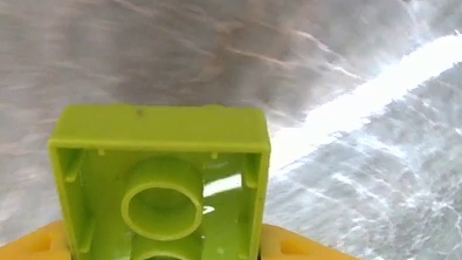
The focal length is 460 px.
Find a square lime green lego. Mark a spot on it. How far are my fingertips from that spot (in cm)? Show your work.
Where the fingertips would meet: at (175, 249), depth ≈ 9.3 cm
Square lime green lego: at (161, 185), depth ≈ 7.0 cm
Forward = object depth - fingertip depth = 7.0 - 9.3 = -2.3 cm
Right of the fingertips ≈ -0.2 cm
Down from the fingertips ≈ -1.9 cm
Total distance = √(forward² + right² + down²) = √((-2.3)² + (-0.2)² + (-1.9)²) = 3.0 cm
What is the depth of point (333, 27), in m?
0.108
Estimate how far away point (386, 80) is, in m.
0.111
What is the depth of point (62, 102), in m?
0.125
